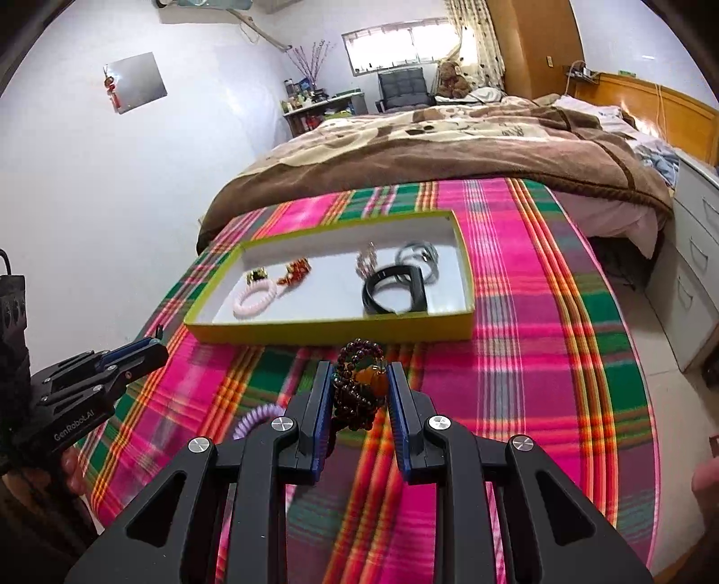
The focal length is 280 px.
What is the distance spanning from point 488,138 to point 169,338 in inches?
40.65

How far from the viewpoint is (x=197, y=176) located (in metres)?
1.467

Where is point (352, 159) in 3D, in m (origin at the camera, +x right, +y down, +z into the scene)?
(-0.016, -0.450, 0.797)

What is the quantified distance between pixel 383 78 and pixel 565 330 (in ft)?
9.686

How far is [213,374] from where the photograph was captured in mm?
237

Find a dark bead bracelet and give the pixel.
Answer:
[357, 387]

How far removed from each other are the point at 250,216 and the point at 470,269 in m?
0.470

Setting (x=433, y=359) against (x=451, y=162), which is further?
(x=451, y=162)

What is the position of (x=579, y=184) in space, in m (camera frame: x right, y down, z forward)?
(0.592, -0.313, 0.510)

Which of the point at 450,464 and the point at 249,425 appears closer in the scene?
the point at 450,464

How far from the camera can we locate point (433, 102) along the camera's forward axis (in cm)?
198.5

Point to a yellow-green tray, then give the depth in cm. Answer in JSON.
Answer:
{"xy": [333, 330], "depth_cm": 21.1}

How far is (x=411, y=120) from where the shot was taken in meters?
1.188

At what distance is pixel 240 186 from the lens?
857 mm

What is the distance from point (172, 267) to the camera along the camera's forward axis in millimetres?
1362

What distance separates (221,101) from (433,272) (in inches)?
88.63

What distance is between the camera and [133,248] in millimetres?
1097

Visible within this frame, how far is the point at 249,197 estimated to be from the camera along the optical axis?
0.830m

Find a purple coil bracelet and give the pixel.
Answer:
[256, 418]

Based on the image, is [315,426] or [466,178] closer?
[315,426]
